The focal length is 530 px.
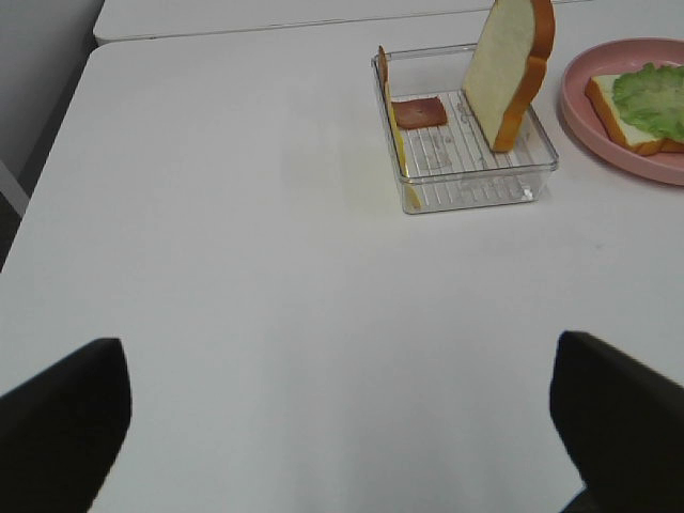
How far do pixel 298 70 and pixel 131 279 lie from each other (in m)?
0.322

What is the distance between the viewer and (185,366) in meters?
0.385

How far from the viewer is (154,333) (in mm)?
404

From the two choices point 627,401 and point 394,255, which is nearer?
point 627,401

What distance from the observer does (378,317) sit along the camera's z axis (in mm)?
404

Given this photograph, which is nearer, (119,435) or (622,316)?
(119,435)

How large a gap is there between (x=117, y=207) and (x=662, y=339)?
46.2cm

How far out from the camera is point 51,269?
0.448m

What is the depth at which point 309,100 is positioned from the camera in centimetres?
58.5

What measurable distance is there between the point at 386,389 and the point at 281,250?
0.150 m

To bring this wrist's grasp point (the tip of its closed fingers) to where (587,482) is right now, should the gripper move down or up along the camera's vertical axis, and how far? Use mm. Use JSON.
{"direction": "down", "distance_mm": 19}

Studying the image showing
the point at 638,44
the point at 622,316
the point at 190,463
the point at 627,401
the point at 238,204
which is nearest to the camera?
the point at 627,401

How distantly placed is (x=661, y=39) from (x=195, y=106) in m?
0.509

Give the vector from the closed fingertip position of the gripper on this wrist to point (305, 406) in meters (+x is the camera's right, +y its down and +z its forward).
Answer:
(-0.024, 0.087, 0.241)

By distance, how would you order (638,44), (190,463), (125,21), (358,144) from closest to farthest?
(190,463)
(358,144)
(638,44)
(125,21)

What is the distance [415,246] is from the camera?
44.8cm

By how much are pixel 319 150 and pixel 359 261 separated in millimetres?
147

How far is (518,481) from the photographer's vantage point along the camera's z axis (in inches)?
12.80

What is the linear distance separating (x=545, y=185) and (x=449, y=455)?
26.8 centimetres

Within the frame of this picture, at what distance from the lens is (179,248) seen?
45.7 cm

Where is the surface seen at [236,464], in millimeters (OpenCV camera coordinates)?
(-66, 148, 339)

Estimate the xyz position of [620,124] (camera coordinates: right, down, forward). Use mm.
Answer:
(264, -102, 501)

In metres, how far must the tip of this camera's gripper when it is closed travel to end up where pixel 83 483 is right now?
0.055

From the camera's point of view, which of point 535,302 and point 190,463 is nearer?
point 190,463

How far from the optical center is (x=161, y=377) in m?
0.380

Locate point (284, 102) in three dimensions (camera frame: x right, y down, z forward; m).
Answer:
(-0.061, -0.145, 0.585)

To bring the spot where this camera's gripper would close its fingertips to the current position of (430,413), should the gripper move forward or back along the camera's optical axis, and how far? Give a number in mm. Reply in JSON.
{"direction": "forward", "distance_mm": 234}
